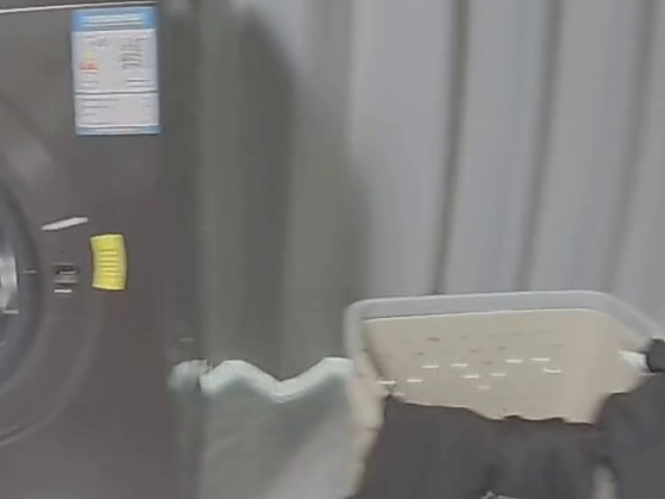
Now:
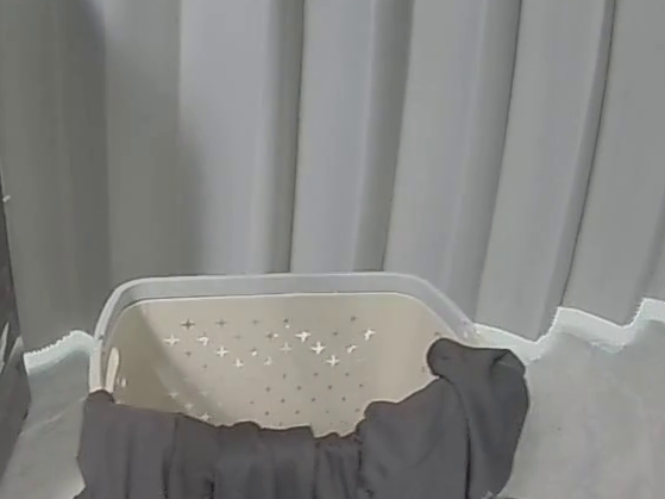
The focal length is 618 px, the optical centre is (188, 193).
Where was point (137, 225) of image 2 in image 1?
[311, 254]
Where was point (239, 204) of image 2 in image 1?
[404, 233]
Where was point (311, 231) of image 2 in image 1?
[465, 261]
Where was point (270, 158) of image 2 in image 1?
[436, 191]
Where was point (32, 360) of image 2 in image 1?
[207, 384]
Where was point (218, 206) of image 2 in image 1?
[382, 236]
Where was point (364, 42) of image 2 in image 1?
[522, 83]
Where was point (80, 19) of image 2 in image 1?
[263, 59]
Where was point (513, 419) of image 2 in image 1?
out of view
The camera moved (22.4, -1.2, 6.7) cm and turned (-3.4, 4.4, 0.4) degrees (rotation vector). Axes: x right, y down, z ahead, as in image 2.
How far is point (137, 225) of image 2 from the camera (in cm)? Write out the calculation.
Match in image 1: (311, 254)
Lens distortion: small
Corrected for the turn = (311, 254) rotated by (3.4, -4.4, -0.4) degrees = (262, 216)
Shift in x = 262 - 137 = 125 px
Pixels from centre = 262 - 188 = 74 px
Depth = (focal length * move right - pixels from centre * move ahead) / shift = (618 * 22.4 - 74 * 6.7) / 125 = (13843.2 - 495.8) / 125 = 13347.4 / 125 = 106.8 cm
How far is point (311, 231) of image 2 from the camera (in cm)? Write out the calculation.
Match in image 1: (465, 261)
Lens distortion: too large to triangulate
Depth: about 111.9 cm
